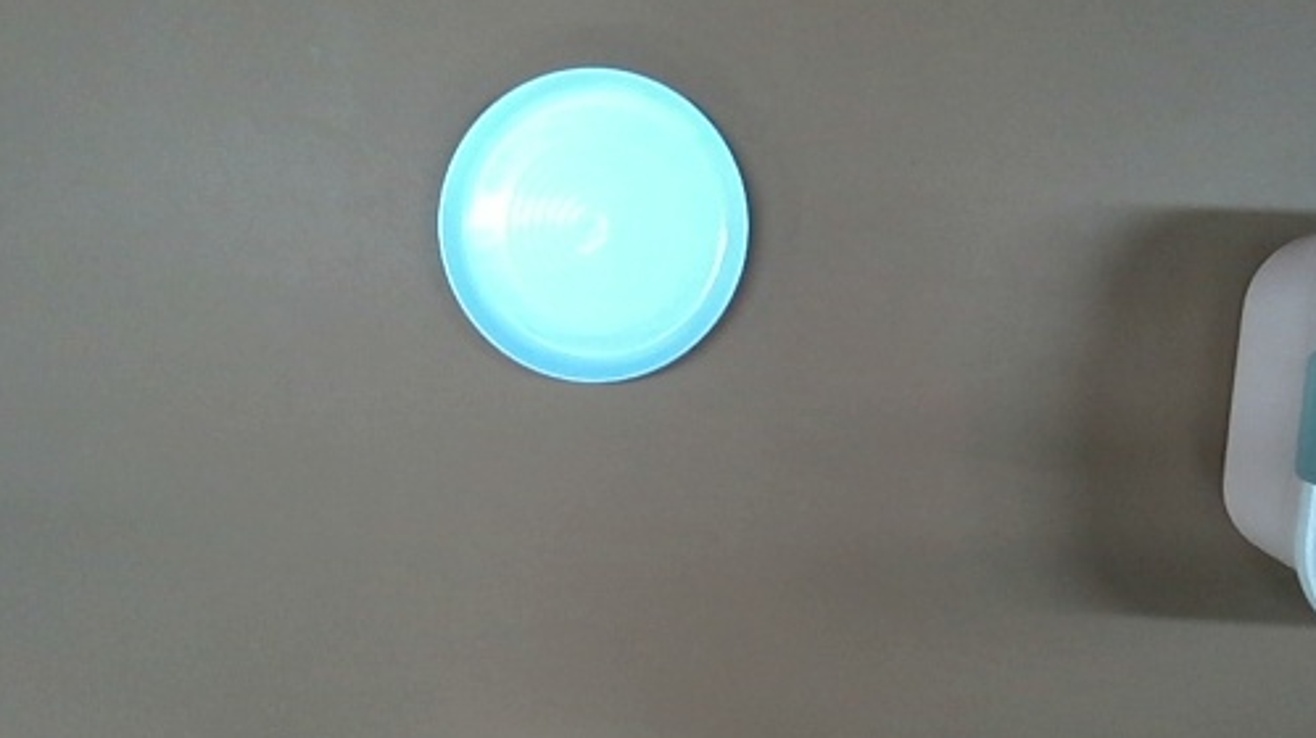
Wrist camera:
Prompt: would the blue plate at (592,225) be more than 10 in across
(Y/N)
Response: N

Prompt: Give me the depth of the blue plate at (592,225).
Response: Around 61.9 cm

